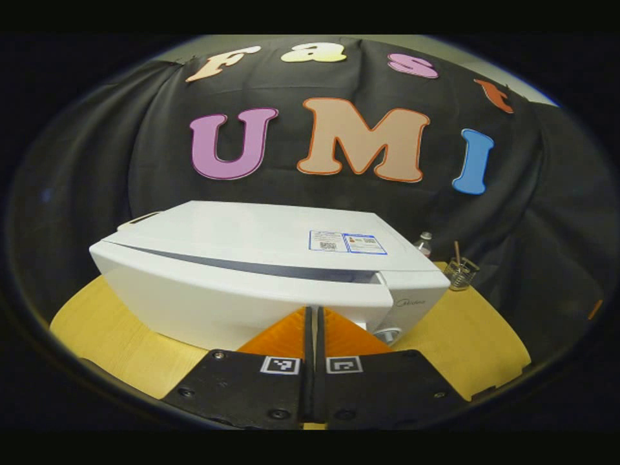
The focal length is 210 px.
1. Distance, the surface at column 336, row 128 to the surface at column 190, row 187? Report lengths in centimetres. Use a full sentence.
Measured in 3D, the distance from the surface at column 336, row 128 to the surface at column 190, row 187 is 50.1 centimetres.
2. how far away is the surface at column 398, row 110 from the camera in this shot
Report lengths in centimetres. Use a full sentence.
Along the camera's viewing axis, the surface at column 398, row 110 is 45.3 centimetres out.
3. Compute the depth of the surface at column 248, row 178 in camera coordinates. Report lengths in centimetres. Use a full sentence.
The surface at column 248, row 178 lies at roughly 56.2 centimetres from the camera.
